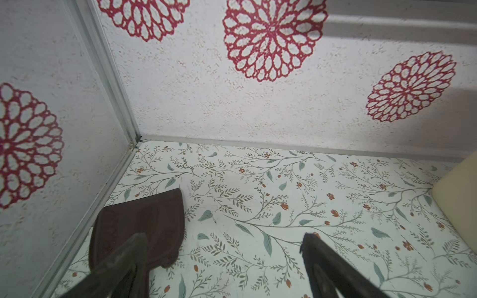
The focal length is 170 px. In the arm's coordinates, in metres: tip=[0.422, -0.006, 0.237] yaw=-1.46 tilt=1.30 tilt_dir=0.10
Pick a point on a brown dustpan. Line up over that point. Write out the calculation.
Brown dustpan: at (153, 215)
Going straight down, the gripper lands: below the image
Offset right in the image ~ -0.135 m
Offset up in the image ~ 0.131 m
Image right, in the arm's axes = (cos(yaw), sin(yaw)) = (cos(-1.46), sin(-1.46)) = (0.111, -0.994)
Image up, in the arm's axes = (-sin(yaw), cos(yaw)) = (0.994, 0.111)
Move = offset right * image right + offset up * image up = -0.135 * (0.111, -0.994) + 0.131 * (0.994, 0.111) = (0.115, 0.149) m
Goal = tip + move = (0.422, -0.006) + (0.115, 0.149) = (0.537, 0.143) m
Distance to move = sqrt(0.115**2 + 0.149**2) = 0.188 m
Lined up before moving (within 0.02 m)? 0.188 >= 0.02, so no
